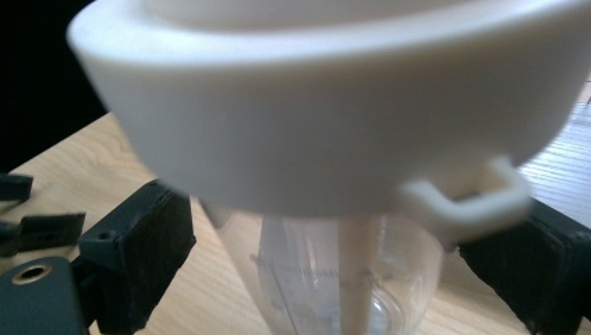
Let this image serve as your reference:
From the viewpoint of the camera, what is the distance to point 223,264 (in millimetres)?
197

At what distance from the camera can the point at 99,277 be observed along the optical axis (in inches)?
2.44

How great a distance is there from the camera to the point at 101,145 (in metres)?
0.331

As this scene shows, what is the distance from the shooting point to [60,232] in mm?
204

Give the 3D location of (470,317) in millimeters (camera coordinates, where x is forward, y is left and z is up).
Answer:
(158, -93, -79)

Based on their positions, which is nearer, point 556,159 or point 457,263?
point 457,263

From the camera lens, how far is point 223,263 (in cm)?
19.7

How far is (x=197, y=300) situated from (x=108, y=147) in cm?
22.6

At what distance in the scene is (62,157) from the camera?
32.5cm

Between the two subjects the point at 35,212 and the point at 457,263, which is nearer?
the point at 457,263

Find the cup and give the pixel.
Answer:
(328, 119)

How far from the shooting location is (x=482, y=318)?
15.7cm

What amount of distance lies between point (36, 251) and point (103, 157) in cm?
13.9

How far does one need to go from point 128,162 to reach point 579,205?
361 mm

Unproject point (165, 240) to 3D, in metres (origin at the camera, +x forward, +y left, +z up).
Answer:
(0.076, 0.033, -0.018)

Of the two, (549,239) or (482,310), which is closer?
(549,239)

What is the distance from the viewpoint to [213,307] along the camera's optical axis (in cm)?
18.1

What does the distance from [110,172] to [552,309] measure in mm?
331
